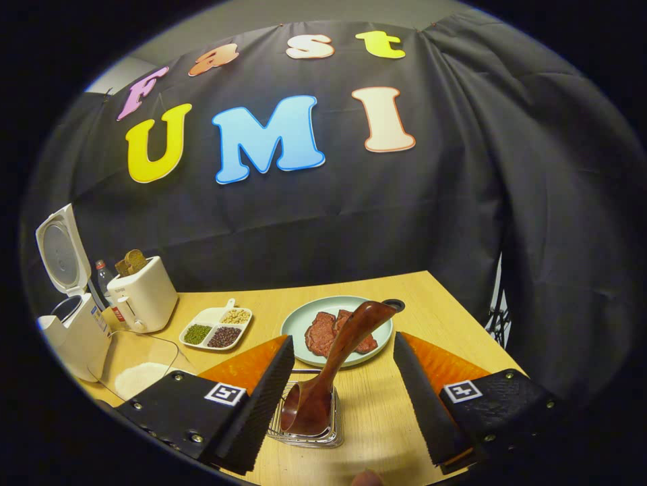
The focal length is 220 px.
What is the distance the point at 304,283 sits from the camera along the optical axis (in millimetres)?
677

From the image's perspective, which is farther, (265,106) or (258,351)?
(265,106)

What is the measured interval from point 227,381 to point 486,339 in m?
0.39

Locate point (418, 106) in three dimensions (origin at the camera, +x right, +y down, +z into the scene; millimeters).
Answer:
(306, -526, 534)

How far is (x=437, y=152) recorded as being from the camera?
1.827ft

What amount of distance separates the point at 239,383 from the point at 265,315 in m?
0.41

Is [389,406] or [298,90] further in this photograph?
[298,90]

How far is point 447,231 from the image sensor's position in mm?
592

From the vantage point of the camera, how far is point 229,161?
1.915ft

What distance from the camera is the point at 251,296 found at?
21.64 inches

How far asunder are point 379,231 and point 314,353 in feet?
1.44

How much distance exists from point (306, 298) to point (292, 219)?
26.8 cm

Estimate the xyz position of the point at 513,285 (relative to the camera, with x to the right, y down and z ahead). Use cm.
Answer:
(60.1, 15.0, 47.5)

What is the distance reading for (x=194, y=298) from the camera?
56.7 centimetres

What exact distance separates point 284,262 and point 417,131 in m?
0.64

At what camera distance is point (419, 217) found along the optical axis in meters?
0.61

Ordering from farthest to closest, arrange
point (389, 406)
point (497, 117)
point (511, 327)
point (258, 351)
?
1. point (511, 327)
2. point (497, 117)
3. point (389, 406)
4. point (258, 351)

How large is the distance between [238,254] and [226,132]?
0.45m

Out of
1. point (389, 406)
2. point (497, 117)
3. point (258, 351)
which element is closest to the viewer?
point (258, 351)

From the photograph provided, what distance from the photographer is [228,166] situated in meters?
0.59

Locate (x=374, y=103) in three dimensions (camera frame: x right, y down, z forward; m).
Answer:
(0.151, -0.513, 0.544)

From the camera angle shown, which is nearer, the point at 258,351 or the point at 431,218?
the point at 258,351

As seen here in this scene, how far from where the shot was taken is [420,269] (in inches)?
25.43
